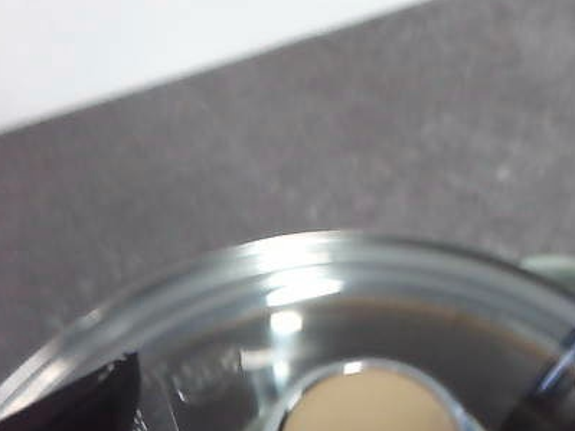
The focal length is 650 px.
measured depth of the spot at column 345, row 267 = 0.260 m
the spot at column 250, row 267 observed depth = 0.257 m
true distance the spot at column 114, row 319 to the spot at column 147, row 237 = 0.233 m
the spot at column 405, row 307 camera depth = 0.251 m
